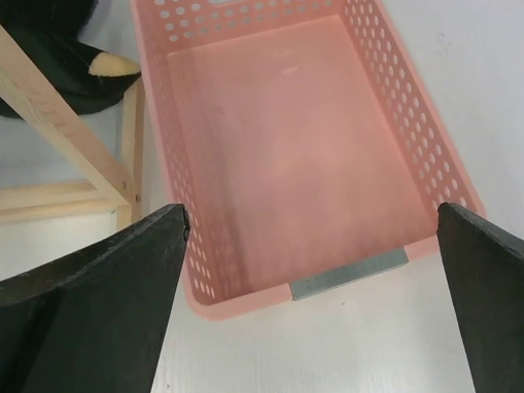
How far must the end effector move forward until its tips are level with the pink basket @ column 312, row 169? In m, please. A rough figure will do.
0.17
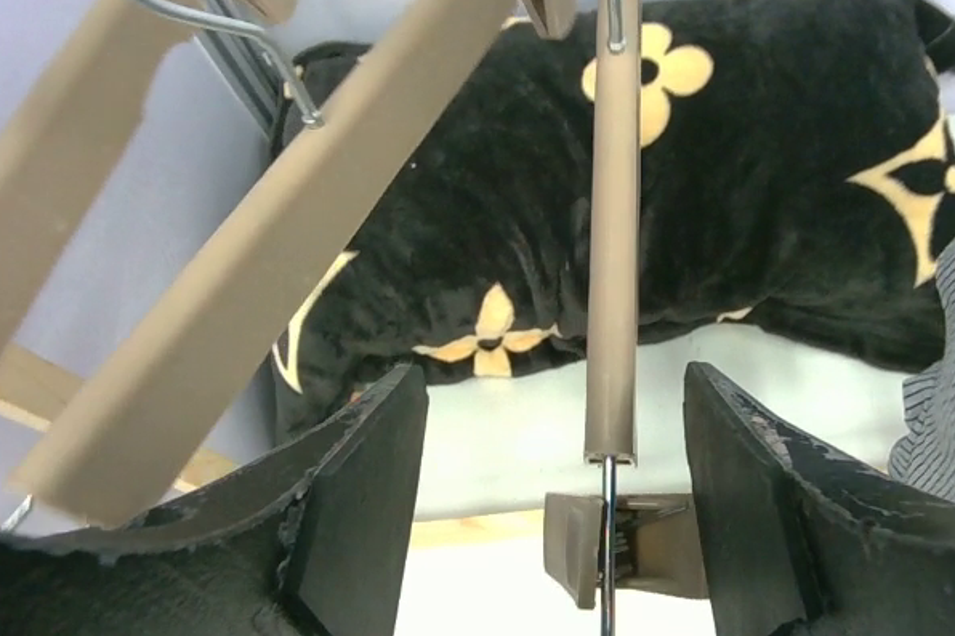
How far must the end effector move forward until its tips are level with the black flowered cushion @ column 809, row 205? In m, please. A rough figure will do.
0.30
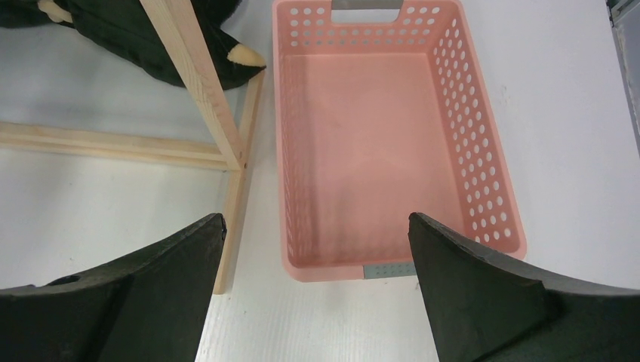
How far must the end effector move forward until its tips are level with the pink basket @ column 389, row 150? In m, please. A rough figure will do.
0.19
